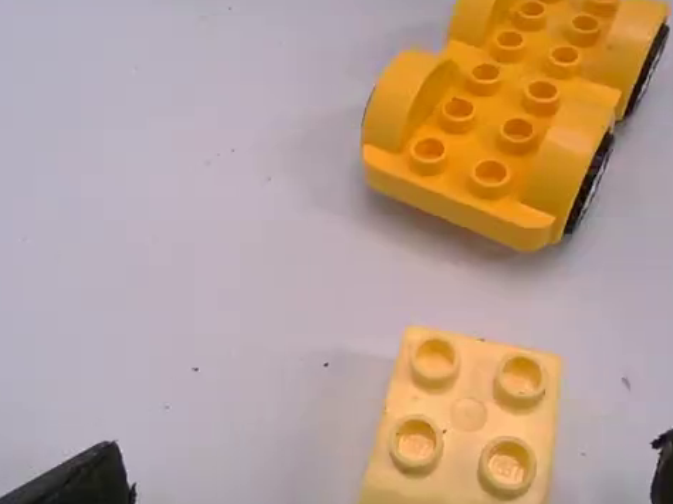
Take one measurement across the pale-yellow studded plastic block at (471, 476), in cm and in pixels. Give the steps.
Real size ≈ 3.1 cm
Opposite edges: (370, 457), (549, 492)
Size in pixels = sqrt((549 - 370)^2 + (492 - 457)^2) = 182 px
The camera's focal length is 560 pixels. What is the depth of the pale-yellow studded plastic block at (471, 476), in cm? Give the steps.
Distance = focal length * real size / size in pixels = 560 * 3.1 / 182 = 9.5 cm
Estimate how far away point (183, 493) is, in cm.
11.7
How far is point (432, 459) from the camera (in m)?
0.10
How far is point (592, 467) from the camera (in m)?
0.12
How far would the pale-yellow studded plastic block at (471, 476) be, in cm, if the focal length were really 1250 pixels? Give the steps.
Distance = focal length * real size / size in pixels = 1250 * 3.1 / 182 = 21.3 cm
